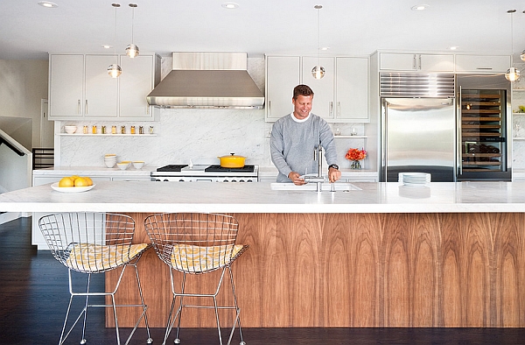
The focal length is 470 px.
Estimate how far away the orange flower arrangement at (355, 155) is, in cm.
555.9
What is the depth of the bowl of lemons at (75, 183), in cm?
289.6
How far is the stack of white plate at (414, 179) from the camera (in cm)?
329.1
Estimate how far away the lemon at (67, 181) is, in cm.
290.0
